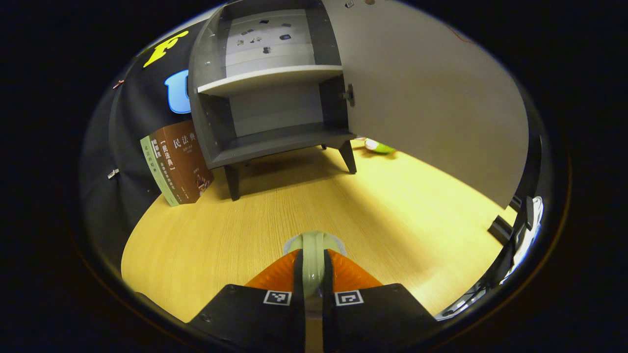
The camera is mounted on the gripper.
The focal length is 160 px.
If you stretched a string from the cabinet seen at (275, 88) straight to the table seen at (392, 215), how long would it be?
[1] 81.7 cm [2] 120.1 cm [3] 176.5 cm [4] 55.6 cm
4
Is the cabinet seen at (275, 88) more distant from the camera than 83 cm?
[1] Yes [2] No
2
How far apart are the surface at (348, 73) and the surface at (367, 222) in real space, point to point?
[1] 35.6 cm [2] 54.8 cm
1
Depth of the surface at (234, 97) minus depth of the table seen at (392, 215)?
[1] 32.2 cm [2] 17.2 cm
2
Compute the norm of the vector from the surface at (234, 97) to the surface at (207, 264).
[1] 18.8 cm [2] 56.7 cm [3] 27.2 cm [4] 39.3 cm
2
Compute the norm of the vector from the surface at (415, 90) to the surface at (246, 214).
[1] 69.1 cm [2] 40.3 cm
2
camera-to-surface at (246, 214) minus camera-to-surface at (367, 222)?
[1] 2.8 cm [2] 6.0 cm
2
